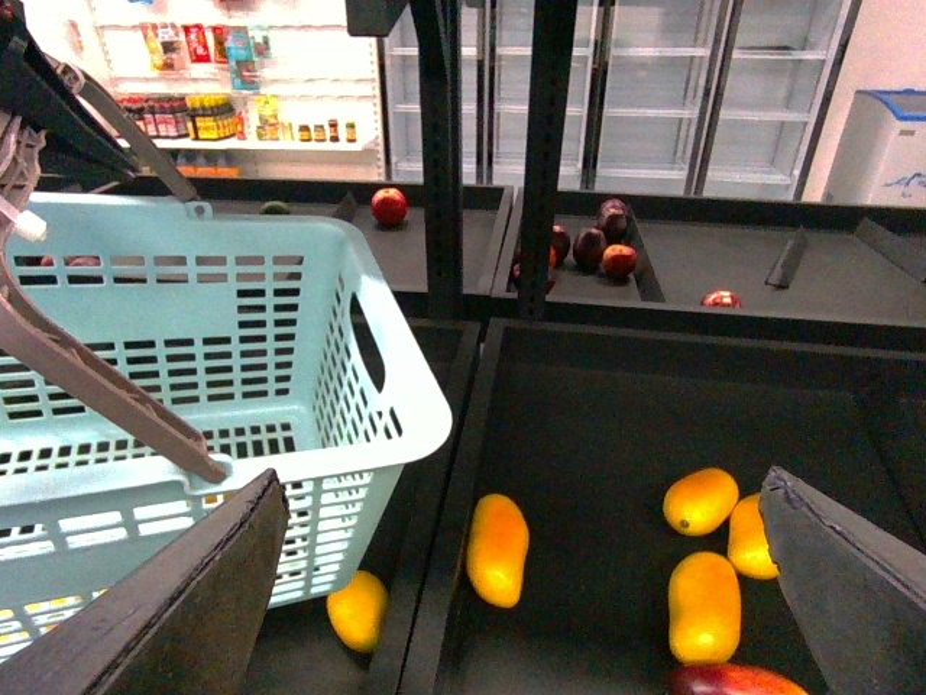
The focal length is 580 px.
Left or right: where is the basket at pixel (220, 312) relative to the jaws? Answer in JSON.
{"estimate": "left"}
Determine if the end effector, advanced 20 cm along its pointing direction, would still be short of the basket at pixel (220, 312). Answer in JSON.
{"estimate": true}
